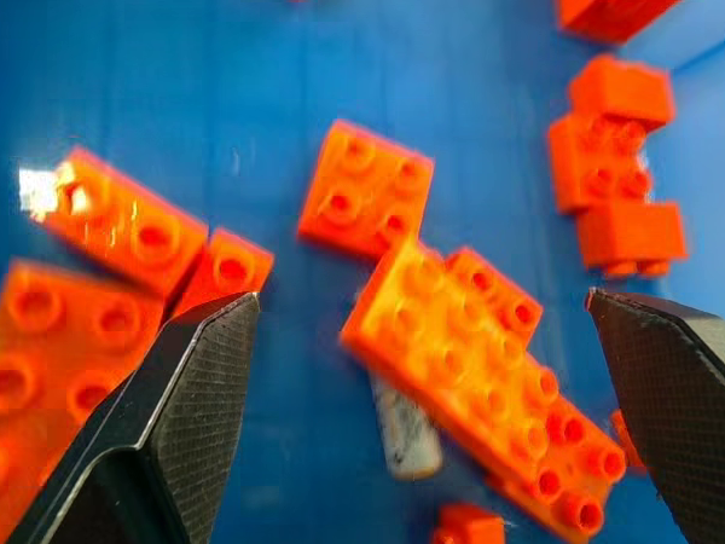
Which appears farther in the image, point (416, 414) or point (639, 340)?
point (416, 414)

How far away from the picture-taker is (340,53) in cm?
15.6

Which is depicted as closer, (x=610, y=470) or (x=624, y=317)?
(x=624, y=317)

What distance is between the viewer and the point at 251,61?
144mm

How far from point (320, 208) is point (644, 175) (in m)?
0.12

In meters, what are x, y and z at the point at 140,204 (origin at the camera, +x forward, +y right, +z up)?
(0.107, -0.051, 0.015)

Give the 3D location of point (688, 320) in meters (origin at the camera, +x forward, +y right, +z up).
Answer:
(0.076, 0.052, -0.008)

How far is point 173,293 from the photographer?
0.11 meters

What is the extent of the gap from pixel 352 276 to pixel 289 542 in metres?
0.07

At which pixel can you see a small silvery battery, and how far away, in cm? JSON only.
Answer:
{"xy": [401, 433], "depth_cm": 12.5}

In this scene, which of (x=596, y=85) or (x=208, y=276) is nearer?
(x=208, y=276)

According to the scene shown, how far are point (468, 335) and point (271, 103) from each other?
89 millimetres

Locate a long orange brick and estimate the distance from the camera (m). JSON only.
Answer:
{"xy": [489, 389], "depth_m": 0.123}

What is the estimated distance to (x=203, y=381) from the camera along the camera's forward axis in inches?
2.89

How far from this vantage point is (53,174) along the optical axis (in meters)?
0.12

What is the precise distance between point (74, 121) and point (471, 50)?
135 millimetres

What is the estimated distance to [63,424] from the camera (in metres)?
0.09

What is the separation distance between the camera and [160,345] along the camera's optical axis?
7.3 centimetres

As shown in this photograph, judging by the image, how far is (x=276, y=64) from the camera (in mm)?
147
